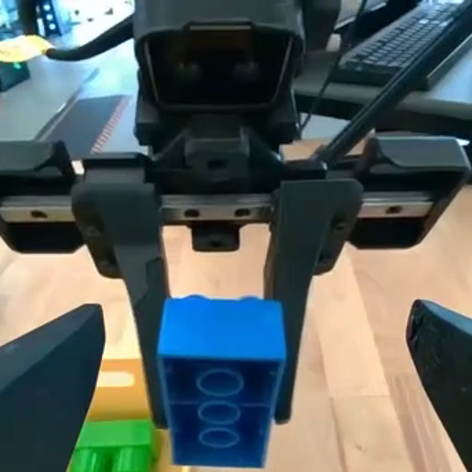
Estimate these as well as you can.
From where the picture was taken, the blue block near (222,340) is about 4 inches away.
